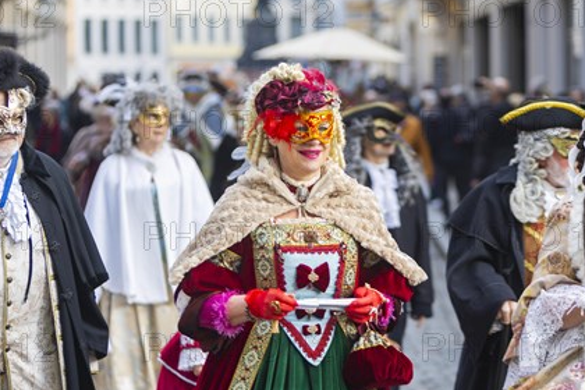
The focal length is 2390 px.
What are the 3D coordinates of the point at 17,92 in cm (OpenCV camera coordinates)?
(-106, -39, 919)

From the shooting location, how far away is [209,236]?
831 centimetres

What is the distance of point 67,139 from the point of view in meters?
27.7

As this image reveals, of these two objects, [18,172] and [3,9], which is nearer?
[18,172]

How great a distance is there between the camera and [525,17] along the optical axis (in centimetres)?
3869

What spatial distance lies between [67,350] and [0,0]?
36.5 meters

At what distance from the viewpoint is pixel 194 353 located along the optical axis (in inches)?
428

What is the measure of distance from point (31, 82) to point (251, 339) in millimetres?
1774

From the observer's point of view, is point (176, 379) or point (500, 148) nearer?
point (176, 379)

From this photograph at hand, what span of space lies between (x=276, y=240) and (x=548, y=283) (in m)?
0.96

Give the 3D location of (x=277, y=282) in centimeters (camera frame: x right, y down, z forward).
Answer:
(-5, 30, 818)

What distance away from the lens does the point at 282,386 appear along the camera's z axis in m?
8.09

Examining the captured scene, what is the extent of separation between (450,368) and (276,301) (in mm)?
8239

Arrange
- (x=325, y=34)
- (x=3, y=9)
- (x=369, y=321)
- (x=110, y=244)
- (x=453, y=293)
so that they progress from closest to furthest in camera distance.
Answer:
(x=369, y=321) → (x=453, y=293) → (x=110, y=244) → (x=325, y=34) → (x=3, y=9)

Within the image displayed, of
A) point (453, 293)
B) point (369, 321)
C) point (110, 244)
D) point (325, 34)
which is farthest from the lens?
point (325, 34)

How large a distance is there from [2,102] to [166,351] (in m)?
2.25

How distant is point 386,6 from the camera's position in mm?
79093

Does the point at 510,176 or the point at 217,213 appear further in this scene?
the point at 510,176

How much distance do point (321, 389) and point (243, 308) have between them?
40 cm

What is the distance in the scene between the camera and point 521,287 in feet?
32.4

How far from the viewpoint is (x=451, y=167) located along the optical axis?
3082cm

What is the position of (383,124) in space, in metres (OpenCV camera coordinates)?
(0.51, -0.39, 13.40)

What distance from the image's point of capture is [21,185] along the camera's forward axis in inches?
361
